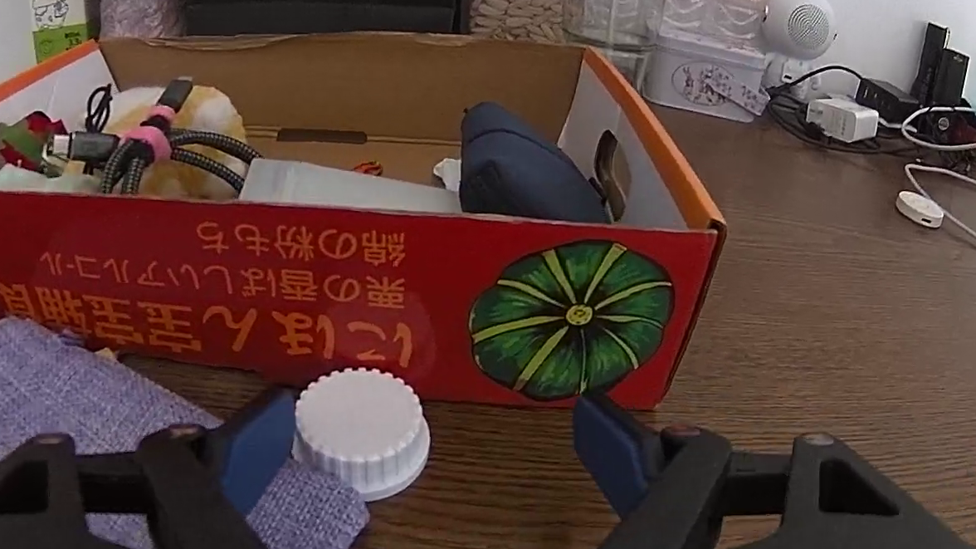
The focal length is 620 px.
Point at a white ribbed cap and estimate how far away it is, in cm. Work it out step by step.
Pixel: (362, 430)
Edge pixels: (303, 392), (424, 464)
Size in pixels = √((424 - 303)² + (464 - 392)²) = 141 px
Actual size ≈ 4.1 cm
Distance from the camera = focal length × actual size / size in pixels = 620 × 4.1 / 141 = 18.0 cm
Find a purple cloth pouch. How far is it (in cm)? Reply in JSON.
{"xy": [21, 381], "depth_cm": 16.2}
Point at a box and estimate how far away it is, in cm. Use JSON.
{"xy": [690, 71], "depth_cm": 49.2}
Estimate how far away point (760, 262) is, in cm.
28.9
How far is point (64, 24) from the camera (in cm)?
56.4
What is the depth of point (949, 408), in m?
0.192
